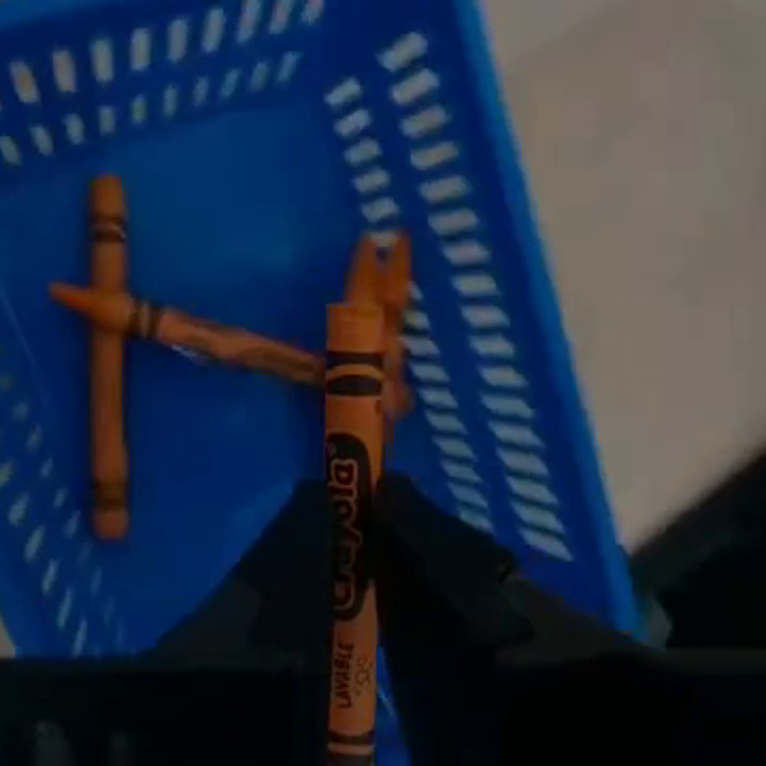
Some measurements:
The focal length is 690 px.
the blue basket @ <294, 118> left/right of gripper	left
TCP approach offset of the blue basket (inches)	3
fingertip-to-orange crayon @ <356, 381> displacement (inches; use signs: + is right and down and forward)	(+0, -1, +0)
